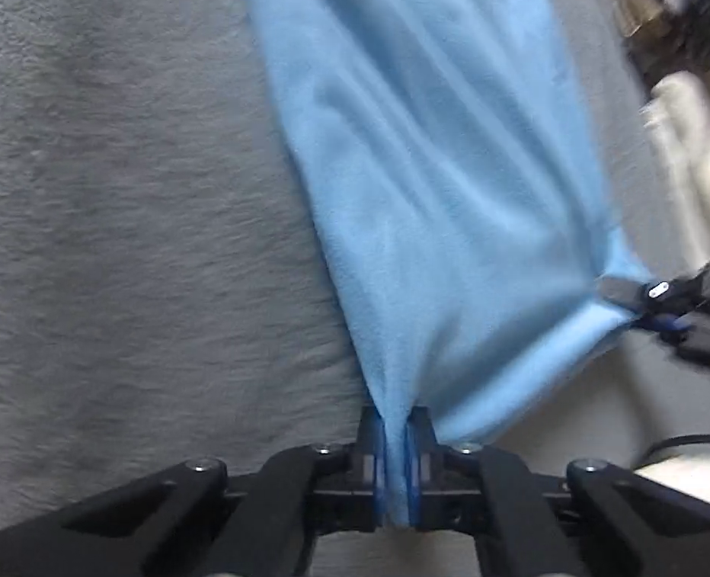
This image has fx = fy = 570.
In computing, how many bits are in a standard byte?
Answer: A standard byte has eight bits.
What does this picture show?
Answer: A black robotic gripper pinches one corner of a blue cloth over a grey fabric surface, while another gripper holds the cloth at the right.
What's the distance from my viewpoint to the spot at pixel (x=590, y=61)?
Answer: around 36.8 cm
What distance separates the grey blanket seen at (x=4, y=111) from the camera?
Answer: around 9.1 cm
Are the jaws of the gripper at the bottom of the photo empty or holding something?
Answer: They are holding something.
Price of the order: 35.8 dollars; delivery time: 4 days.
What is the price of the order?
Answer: The price of the order is 35.8 dollars.
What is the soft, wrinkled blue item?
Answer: A piece of cloth
